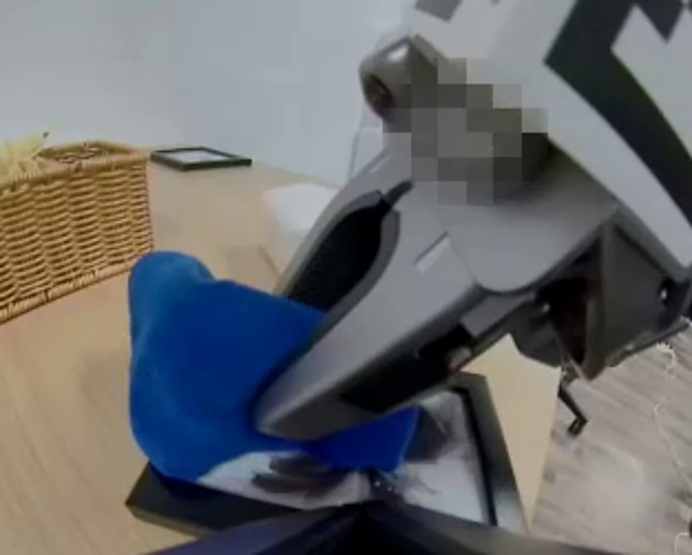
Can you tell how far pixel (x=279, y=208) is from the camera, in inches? about 10.5 inches
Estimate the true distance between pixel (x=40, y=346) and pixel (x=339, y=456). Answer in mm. about 192 millimetres
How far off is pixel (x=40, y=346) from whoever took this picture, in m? about 0.160 metres
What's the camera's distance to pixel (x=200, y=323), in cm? about 11.8 centimetres
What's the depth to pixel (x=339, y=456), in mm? about 122 millimetres
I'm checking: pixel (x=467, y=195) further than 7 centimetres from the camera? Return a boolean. true
